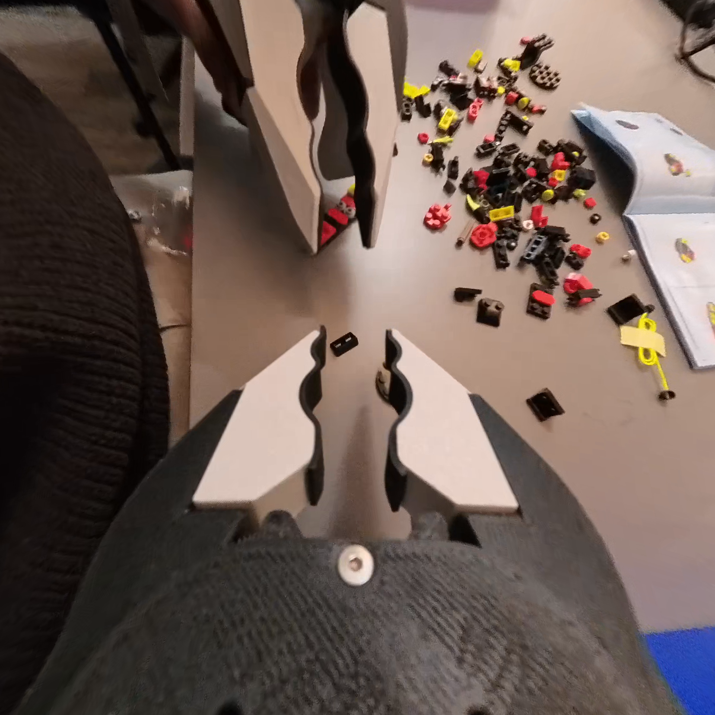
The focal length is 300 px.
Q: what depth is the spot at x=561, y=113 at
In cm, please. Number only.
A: 28.8
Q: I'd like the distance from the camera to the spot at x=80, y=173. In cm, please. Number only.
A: 13.9
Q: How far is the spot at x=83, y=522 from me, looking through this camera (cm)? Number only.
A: 12.3
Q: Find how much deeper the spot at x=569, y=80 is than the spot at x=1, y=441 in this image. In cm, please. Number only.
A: 20.5
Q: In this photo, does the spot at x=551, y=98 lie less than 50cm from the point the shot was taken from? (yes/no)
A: Yes.
